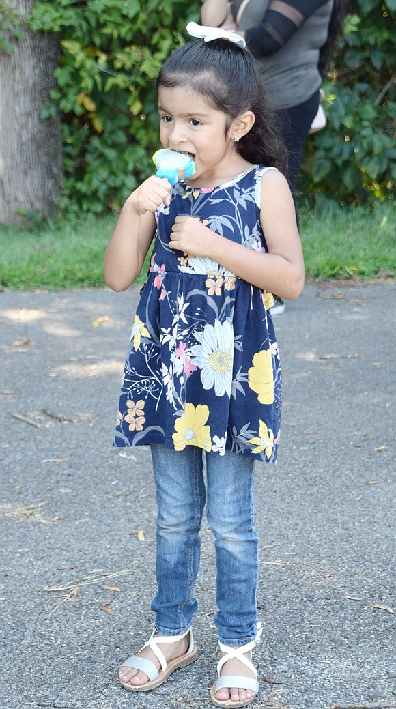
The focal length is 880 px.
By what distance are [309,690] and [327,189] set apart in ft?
20.3

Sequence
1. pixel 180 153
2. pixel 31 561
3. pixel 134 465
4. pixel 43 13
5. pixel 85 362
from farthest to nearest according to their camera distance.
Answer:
pixel 43 13 → pixel 85 362 → pixel 134 465 → pixel 31 561 → pixel 180 153

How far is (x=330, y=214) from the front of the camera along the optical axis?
283 inches

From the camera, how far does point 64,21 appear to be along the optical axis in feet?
22.6

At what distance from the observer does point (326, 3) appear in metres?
4.41

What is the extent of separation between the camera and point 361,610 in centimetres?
233

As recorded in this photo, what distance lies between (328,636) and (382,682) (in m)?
0.22

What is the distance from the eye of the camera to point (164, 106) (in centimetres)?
191

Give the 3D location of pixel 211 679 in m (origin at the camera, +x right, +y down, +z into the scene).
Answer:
(0.03, 0.78, 2.10)

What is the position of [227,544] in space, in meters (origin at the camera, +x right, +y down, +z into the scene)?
(0.07, 0.44, 2.03)

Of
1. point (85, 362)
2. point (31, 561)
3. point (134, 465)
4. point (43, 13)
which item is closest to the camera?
point (31, 561)

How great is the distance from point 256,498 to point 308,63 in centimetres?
261

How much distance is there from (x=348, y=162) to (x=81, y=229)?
90.6 inches

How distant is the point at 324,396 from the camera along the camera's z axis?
3951 mm

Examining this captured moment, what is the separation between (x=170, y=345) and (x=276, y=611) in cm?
85

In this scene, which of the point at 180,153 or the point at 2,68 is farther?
the point at 2,68

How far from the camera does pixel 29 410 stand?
3822 mm

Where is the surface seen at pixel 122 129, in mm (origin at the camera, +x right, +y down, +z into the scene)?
(-675, -2010, 7844)

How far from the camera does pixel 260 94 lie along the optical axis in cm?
202

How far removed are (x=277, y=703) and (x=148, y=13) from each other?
6392 millimetres

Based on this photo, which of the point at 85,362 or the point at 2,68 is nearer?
the point at 85,362

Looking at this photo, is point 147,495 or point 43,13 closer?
point 147,495

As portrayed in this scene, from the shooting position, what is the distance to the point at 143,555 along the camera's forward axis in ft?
8.67
